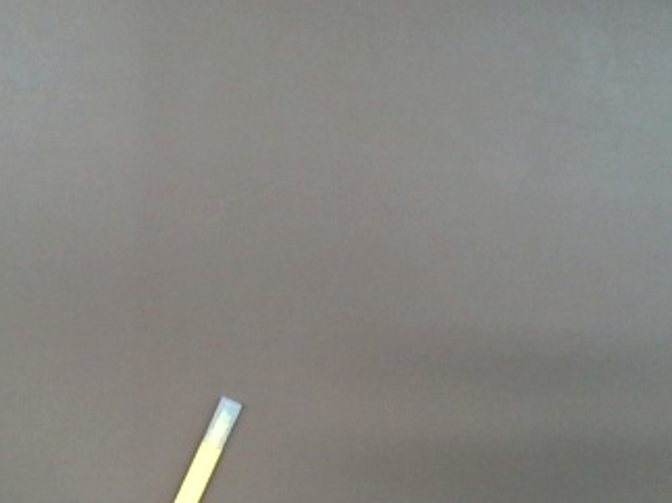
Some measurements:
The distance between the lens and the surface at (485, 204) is 571 mm.
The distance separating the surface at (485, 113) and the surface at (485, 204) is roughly 62 mm.
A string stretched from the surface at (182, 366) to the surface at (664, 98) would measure 377 mm.
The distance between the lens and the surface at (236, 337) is 557 mm.
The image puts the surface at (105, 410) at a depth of 550 mm.
